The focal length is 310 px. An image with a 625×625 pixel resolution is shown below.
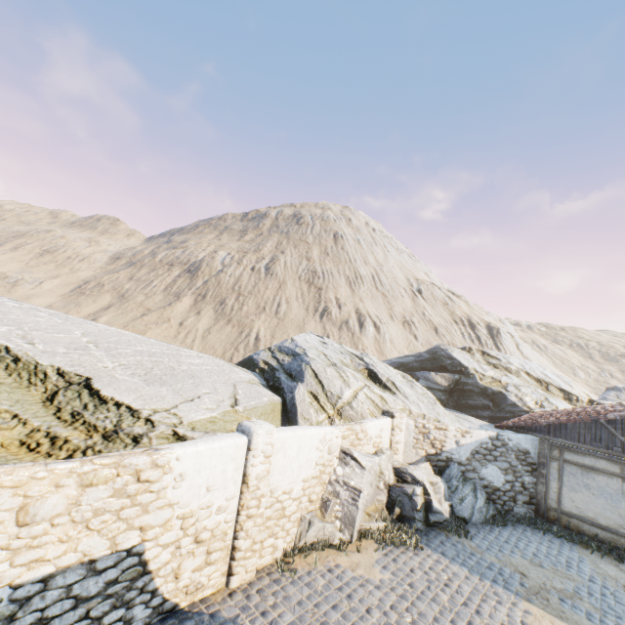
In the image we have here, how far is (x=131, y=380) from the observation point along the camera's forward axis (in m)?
9.04

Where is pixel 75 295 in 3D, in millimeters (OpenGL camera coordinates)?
(-37441, 2702, -49406)

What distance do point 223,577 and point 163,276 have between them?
55643mm

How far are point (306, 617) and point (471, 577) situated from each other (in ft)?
15.1

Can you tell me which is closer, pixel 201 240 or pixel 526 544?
pixel 526 544

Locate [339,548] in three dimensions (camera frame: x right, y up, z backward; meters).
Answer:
(0.71, -6.22, -8.24)

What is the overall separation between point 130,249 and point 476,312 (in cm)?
7710

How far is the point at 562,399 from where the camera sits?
24.7m

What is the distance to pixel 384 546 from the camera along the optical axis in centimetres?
870

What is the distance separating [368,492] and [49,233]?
92640mm

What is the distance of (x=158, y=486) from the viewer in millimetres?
5535

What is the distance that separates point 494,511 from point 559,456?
308 cm

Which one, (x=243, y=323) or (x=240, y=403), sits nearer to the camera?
(x=240, y=403)

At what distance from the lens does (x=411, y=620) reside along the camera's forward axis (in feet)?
20.8

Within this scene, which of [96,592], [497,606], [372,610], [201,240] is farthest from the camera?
[201,240]

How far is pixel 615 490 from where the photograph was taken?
33.7 feet

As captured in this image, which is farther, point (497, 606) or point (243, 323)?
point (243, 323)

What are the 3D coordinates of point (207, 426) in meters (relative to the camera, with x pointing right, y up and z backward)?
(-2.99, -3.24, -8.89)

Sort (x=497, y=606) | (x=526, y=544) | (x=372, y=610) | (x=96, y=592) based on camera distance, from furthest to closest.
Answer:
(x=526, y=544)
(x=497, y=606)
(x=372, y=610)
(x=96, y=592)

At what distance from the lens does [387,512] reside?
958 centimetres

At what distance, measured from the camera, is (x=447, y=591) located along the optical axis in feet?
24.0

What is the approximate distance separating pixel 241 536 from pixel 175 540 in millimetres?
1460

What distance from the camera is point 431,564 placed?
8180 millimetres
